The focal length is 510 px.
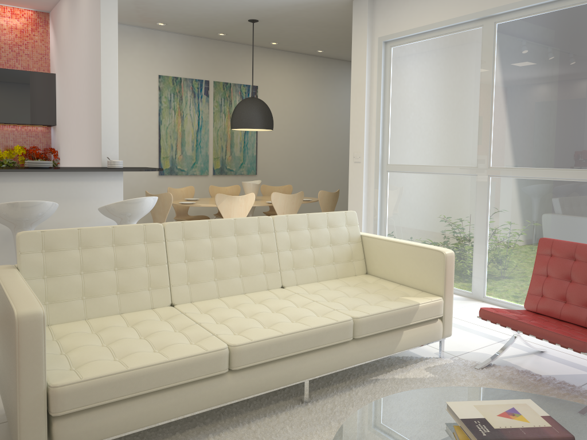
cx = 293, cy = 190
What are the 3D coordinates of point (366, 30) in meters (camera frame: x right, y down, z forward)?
(0.83, -1.83, 5.79)

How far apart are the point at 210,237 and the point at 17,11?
5126 millimetres

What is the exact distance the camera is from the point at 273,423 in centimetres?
253

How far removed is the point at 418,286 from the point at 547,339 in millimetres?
884

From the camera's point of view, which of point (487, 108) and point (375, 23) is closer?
point (487, 108)

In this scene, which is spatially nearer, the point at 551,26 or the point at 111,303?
the point at 111,303

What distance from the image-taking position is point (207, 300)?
10.2 feet

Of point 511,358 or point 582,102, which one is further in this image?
point 582,102

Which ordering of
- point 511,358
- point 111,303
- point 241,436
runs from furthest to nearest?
point 511,358 → point 111,303 → point 241,436

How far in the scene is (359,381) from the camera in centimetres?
302

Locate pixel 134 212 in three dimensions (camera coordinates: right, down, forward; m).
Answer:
(-1.20, 0.17, 3.84)

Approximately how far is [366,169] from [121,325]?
379 centimetres

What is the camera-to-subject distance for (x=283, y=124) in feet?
29.3

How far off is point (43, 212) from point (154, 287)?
1130 millimetres

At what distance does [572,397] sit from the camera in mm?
2855

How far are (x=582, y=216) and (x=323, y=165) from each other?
5.77m

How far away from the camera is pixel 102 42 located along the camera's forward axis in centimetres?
474

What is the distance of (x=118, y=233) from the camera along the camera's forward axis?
2900mm

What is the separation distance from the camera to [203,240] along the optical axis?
10.5 ft

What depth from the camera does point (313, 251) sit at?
365cm

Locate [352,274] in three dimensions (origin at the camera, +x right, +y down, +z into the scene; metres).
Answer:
(0.44, 0.63, 3.80)

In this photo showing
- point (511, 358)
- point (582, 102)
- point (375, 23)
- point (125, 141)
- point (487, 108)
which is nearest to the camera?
point (511, 358)

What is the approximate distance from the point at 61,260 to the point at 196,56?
19.0 ft
